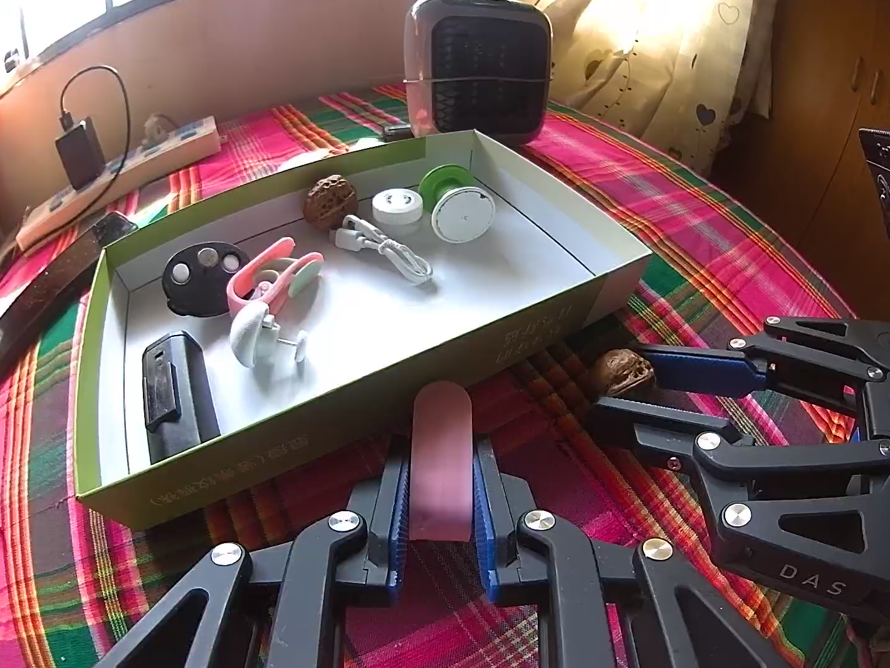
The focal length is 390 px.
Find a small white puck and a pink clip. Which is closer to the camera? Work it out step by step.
Small white puck: pixel (398, 210), depth ≈ 18.8 cm
Pink clip: pixel (272, 276), depth ≈ 16.1 cm
Compare the depths: 16.1 < 18.8
Answer: pink clip
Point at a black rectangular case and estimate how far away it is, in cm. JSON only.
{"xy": [178, 396], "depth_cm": 11.2}
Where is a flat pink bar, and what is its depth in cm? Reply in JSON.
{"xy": [442, 455], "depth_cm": 10.6}
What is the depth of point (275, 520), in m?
0.112
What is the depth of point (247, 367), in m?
0.138
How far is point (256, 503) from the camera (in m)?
0.115
